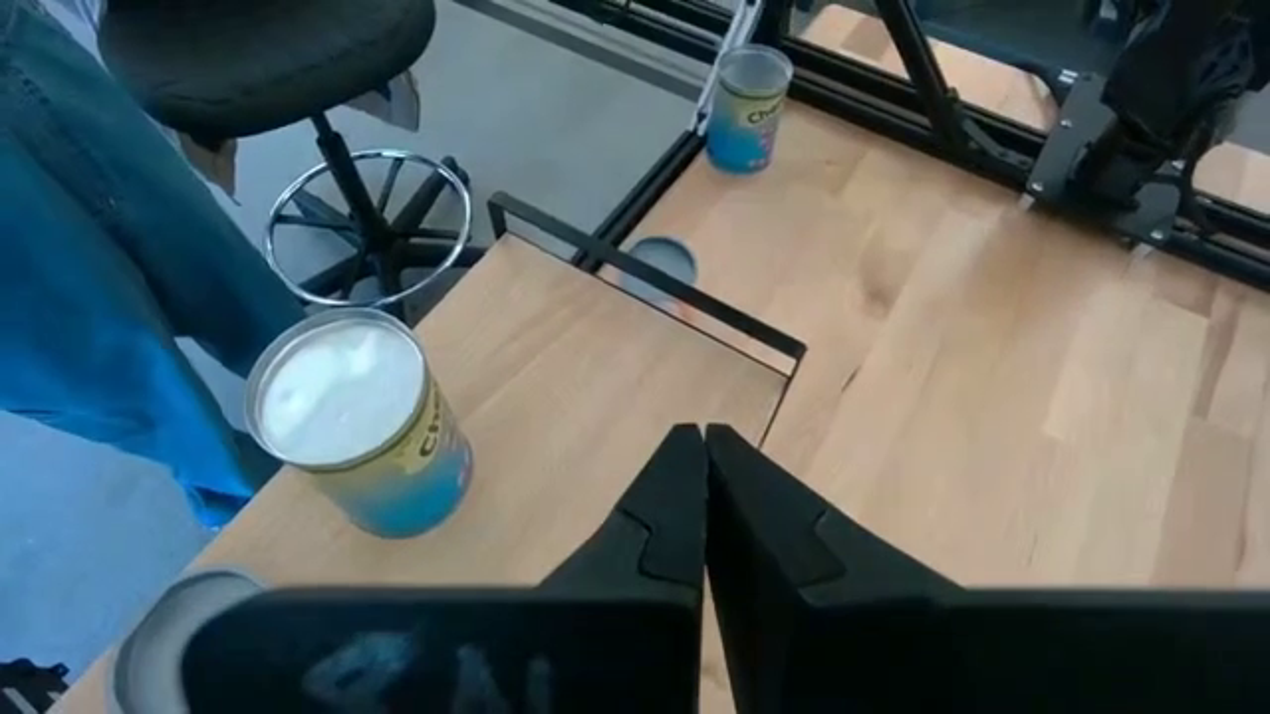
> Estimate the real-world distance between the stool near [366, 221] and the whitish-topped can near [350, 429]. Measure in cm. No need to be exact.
around 125 cm
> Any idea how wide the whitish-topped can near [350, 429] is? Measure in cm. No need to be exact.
around 6 cm
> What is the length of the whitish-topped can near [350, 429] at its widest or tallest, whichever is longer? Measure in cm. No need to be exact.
around 11 cm
